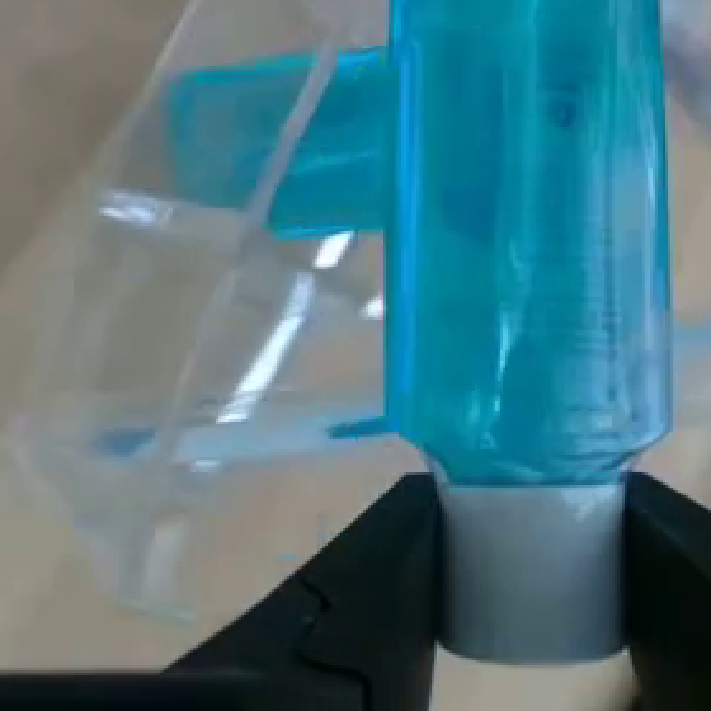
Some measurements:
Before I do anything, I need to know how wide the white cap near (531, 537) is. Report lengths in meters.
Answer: ~0.020 meters
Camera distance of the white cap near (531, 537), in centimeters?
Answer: ~8.7 centimeters
